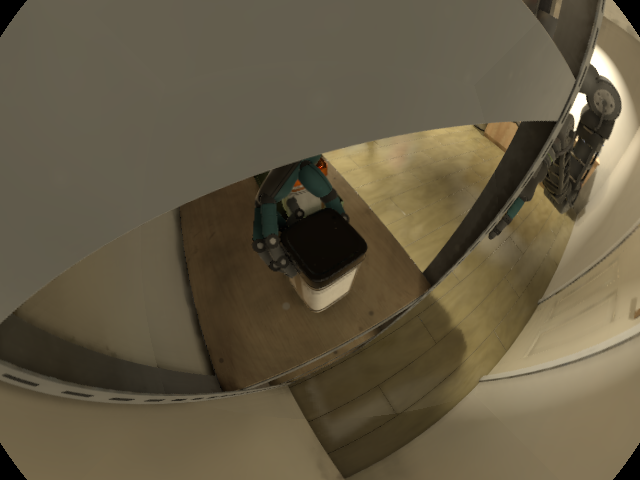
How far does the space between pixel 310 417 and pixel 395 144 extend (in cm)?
237.6

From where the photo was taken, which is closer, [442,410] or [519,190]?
[519,190]

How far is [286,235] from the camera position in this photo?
9.65 inches

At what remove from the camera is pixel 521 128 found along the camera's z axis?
0.454 feet

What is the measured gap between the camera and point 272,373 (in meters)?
0.292

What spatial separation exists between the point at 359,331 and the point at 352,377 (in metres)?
0.859

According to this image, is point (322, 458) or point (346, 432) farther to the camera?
point (346, 432)

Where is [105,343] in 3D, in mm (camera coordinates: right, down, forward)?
(-178, 86, 115)

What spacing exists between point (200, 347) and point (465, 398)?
1314mm

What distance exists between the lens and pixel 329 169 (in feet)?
1.786

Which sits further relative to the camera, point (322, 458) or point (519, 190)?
point (322, 458)

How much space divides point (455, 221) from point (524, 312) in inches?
35.37

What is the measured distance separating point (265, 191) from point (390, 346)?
3.689ft

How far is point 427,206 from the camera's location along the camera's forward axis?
5.366 feet

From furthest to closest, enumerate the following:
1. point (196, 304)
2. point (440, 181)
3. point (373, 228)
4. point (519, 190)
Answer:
point (440, 181)
point (373, 228)
point (196, 304)
point (519, 190)

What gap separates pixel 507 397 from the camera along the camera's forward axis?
0.563 m

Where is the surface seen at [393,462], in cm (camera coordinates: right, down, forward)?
(33.3, 100.9, 64.4)

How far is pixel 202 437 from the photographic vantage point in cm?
16.6

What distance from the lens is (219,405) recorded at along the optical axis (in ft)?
0.841

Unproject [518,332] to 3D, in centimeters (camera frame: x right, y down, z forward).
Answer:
(134.0, 62.4, 103.7)

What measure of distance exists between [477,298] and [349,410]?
103.4 cm

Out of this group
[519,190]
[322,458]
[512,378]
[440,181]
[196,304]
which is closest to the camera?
[519,190]

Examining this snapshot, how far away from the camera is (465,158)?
2.084 meters
